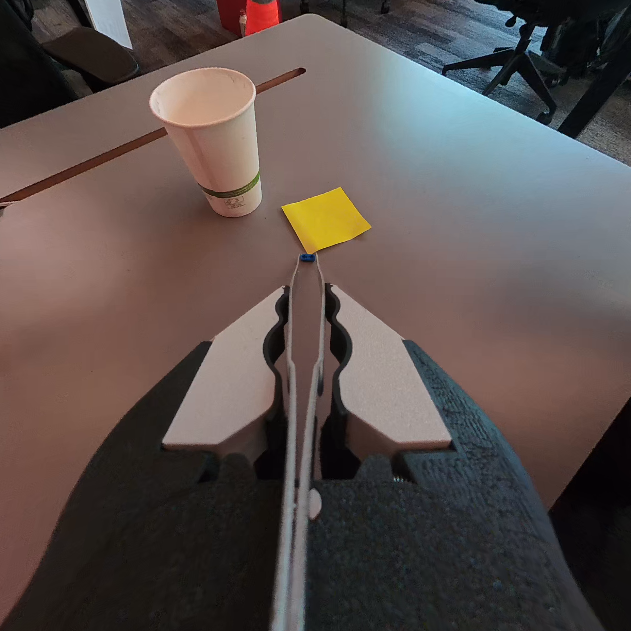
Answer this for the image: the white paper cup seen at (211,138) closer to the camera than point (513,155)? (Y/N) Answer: Y
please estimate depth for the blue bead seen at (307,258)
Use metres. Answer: 0.287 metres
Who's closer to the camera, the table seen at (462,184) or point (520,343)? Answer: point (520,343)
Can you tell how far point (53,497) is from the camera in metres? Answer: 0.201 metres
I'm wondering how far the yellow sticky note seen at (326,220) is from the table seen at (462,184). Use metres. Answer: 0.176 metres
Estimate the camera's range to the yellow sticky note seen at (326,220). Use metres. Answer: 0.315 metres
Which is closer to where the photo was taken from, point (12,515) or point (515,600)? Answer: point (515,600)
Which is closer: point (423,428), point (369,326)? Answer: point (423,428)
